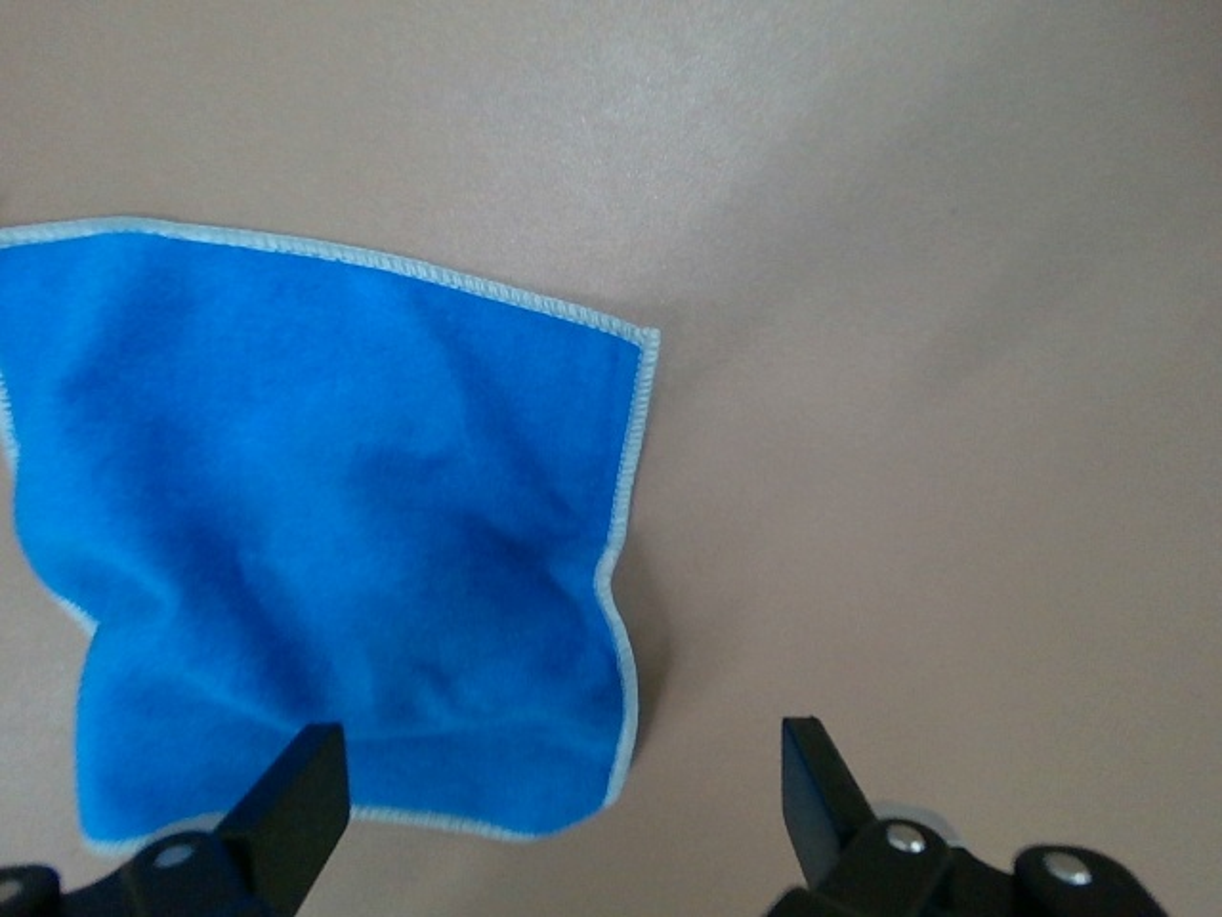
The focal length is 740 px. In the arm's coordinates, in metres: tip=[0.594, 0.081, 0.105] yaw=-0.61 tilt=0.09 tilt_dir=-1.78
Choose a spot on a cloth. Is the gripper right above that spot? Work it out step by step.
Cloth: pixel (325, 554)
Spot straight below the gripper: (571, 570)
Gap right in the image ~ -0.084 m
Gap up in the image ~ 0.010 m
Image right, in the arm's axes = (cos(yaw), sin(yaw)) = (cos(-0.61), sin(-0.61)) = (0.820, -0.573)
Image up, in the arm's axes = (-sin(yaw), cos(yaw)) = (0.573, 0.820)
Move = gap right * image right + gap up * image up = -0.084 * (0.820, -0.573) + 0.010 * (0.573, 0.820) = (-0.063, 0.056) m
New position = tip + move = (0.594, 0.081) + (-0.063, 0.056) = (0.531, 0.137) m
Length of the move = sqrt((-0.063)**2 + 0.056**2) = 0.084 m
Lined up (within 0.02 m)? 0.084 >= 0.02, so no
